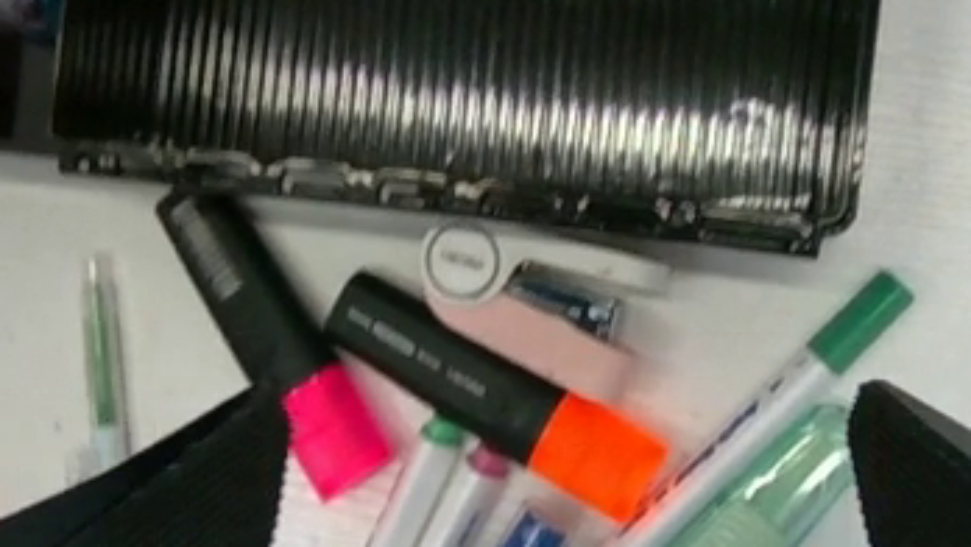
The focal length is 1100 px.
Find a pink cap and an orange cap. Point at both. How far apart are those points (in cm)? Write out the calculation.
Pink cap: pixel (336, 433), depth ~ 31.5 cm
Orange cap: pixel (601, 456), depth ~ 30.1 cm
Offset across the image ~ 7.6 cm
Depth offset = 31.5 - 30.1 = 1.4 cm
Total distance = sqrt(offset across the image**2 + depth offset**2) = sqrt(7.6**2 + 1.4**2) = 7.7 cm
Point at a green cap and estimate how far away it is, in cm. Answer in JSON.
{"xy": [863, 319], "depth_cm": 29.6}
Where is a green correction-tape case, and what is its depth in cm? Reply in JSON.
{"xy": [738, 537], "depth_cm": 29.7}
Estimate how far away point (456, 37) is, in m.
0.316
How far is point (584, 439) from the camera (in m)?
0.301
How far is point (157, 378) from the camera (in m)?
0.342
